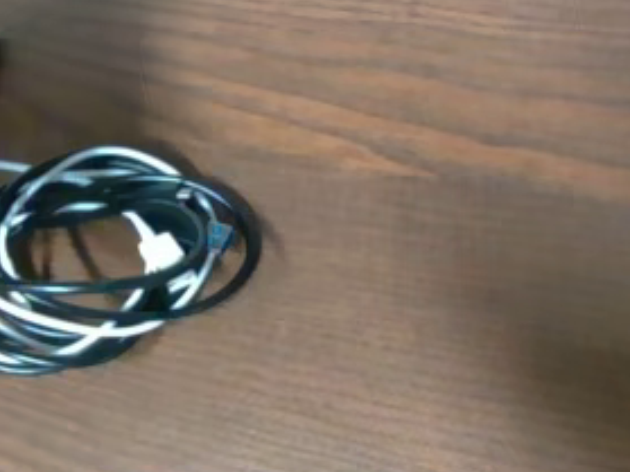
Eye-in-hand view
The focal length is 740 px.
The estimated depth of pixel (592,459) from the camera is 249 mm.
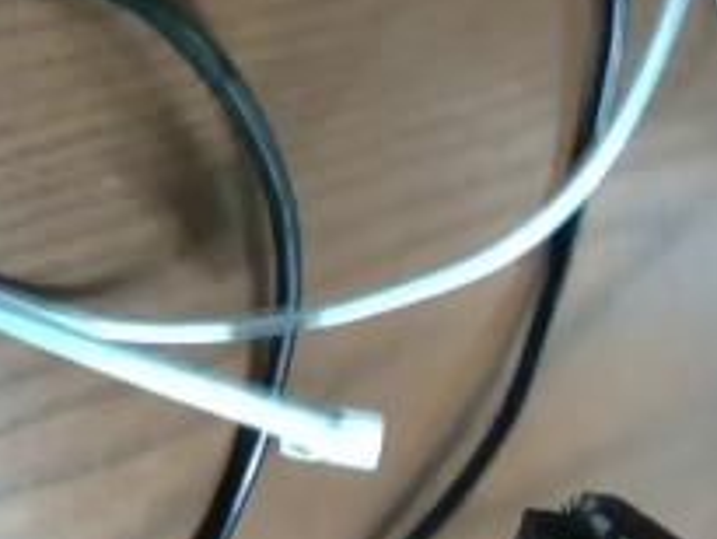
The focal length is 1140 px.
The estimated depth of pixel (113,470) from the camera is 193 mm.
